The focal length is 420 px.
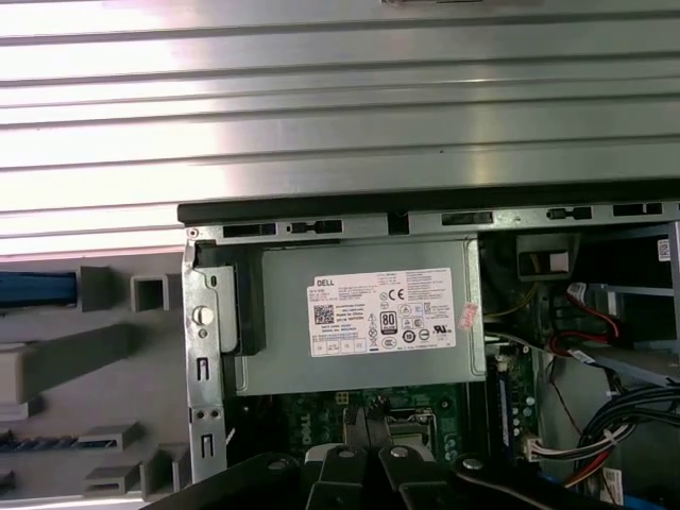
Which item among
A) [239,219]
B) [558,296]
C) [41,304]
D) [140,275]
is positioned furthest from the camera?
[558,296]

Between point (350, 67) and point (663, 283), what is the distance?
299 mm

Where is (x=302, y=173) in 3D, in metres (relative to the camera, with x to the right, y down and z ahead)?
(-0.033, -0.079, 0.383)

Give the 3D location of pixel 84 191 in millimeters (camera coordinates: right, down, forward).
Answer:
(-231, -63, 379)

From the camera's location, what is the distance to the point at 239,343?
211mm

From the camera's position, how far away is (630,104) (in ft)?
1.282

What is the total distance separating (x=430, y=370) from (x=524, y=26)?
1.140 ft

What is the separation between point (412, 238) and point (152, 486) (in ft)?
0.945

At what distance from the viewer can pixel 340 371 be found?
0.730 feet

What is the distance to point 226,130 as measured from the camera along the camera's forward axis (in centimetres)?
38.3

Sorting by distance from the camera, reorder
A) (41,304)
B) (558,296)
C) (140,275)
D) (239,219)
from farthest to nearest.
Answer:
(558,296), (140,275), (41,304), (239,219)

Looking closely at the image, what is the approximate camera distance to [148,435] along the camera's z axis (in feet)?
1.204

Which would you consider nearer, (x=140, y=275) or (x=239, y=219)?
(x=239, y=219)

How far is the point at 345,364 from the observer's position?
22.3 cm

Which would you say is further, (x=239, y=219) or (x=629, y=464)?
(x=629, y=464)

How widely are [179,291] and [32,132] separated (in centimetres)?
20.6

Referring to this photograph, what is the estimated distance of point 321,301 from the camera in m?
0.223

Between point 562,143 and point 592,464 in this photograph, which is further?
point 562,143

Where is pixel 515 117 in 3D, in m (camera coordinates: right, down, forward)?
(0.165, -0.133, 0.389)

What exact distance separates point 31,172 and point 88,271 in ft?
0.401

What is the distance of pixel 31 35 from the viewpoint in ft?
1.251

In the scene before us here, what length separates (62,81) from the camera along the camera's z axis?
1.250ft

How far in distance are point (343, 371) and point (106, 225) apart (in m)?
0.279
